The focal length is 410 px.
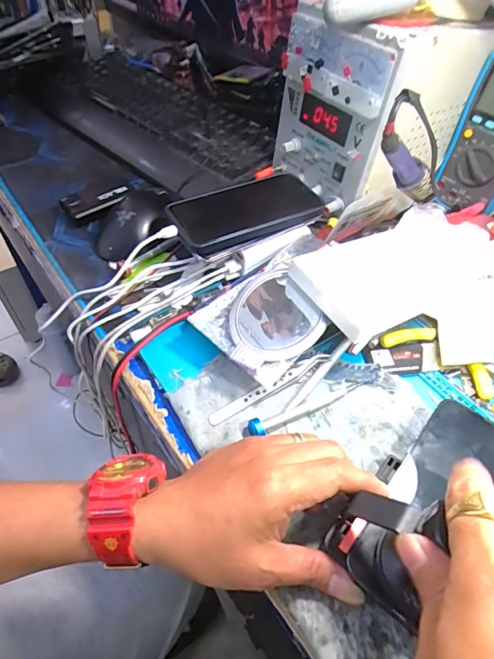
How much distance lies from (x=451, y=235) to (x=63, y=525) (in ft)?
1.446

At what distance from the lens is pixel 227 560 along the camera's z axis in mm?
244

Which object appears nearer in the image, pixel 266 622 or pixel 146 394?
pixel 146 394

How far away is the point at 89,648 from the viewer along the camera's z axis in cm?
41.8

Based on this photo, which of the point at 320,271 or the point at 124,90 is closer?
the point at 320,271

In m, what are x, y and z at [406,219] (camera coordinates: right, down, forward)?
(0.172, -0.118, 0.442)

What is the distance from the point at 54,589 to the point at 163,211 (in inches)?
16.70

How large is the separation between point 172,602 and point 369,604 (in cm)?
30.8

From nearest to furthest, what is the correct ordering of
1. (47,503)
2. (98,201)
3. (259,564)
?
1. (259,564)
2. (47,503)
3. (98,201)

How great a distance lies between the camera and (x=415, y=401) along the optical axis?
357 mm

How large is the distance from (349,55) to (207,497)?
41.5 centimetres

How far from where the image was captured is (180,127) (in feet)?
1.993

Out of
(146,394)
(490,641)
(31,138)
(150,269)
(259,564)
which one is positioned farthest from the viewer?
(31,138)

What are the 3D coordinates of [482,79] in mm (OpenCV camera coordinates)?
(258, -274, 452)

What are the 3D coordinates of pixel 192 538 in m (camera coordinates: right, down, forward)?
(-0.033, 0.125, 0.246)

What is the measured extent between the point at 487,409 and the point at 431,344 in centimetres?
7.5

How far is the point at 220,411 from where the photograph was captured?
34.3cm

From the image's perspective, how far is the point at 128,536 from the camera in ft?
0.823

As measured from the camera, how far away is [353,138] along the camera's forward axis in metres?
0.435

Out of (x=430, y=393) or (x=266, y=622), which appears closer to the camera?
(x=430, y=393)

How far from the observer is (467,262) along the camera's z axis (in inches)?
16.98

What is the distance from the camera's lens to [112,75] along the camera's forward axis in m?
0.704

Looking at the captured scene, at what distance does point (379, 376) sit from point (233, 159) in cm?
35.7
